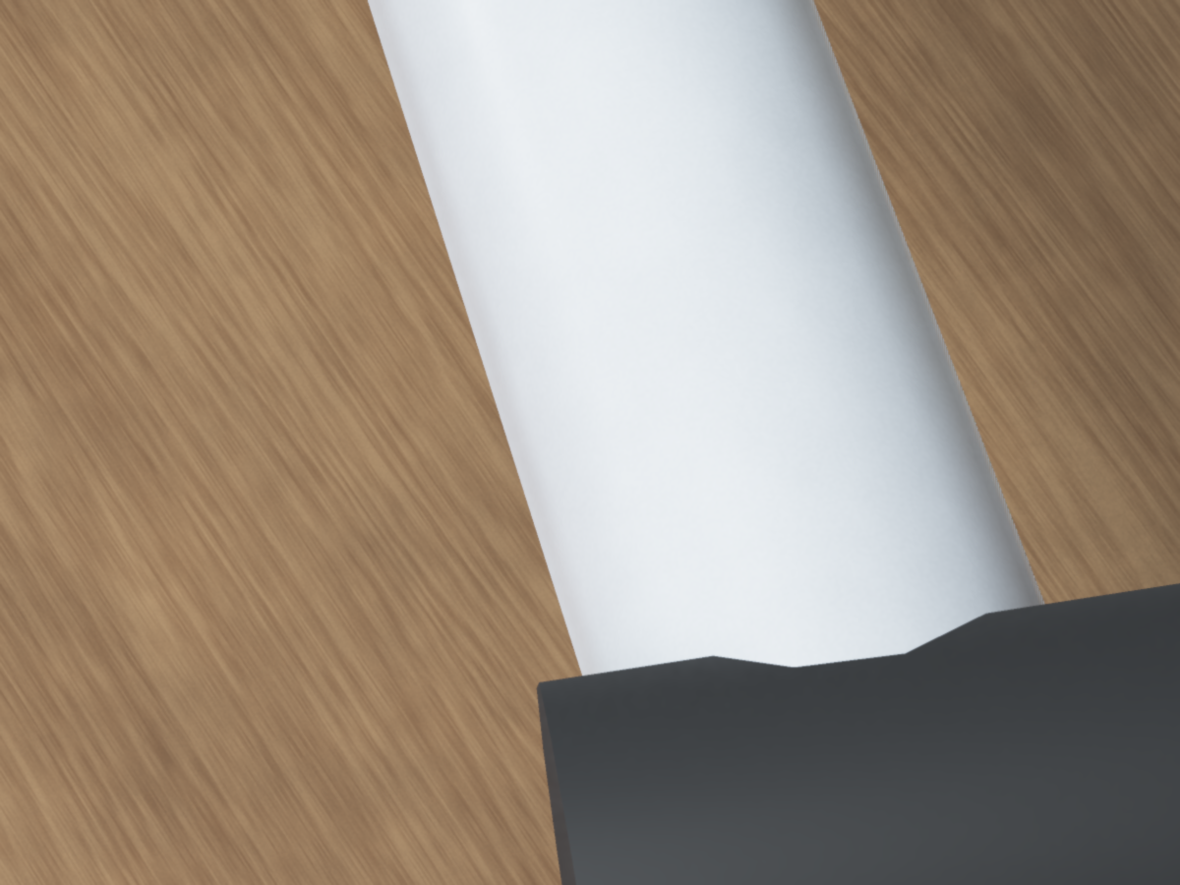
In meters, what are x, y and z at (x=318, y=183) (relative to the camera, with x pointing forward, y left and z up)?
(1.249, 0.076, 0.072)

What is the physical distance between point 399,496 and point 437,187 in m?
0.50

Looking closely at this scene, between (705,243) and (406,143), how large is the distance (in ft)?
1.92

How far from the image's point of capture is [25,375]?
1.23m

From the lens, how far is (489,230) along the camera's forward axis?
699 mm

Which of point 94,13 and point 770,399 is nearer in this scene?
point 770,399

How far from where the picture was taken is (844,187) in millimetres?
692

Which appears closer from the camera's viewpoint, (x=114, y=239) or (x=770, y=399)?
(x=770, y=399)

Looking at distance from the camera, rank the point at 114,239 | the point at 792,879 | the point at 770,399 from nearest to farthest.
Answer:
1. the point at 792,879
2. the point at 770,399
3. the point at 114,239

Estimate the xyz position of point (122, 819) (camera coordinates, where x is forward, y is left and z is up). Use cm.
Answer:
(119.1, 12.4, -10.0)

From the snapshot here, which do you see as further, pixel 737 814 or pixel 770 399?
pixel 770 399

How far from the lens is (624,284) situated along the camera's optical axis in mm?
676

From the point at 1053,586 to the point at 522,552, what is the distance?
14.4 cm

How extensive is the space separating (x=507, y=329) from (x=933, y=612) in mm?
89

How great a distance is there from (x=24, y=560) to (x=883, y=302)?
22.55 inches

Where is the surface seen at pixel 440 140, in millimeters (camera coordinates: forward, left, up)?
(713, 24, 48)

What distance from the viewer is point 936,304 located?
4.057ft

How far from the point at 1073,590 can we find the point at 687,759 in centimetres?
60.0

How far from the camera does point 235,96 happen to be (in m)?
1.26

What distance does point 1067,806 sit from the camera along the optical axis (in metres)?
0.61

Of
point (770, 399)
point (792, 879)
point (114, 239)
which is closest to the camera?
point (792, 879)

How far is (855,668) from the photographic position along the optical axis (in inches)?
25.01

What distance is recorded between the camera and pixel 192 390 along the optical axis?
123.0 centimetres
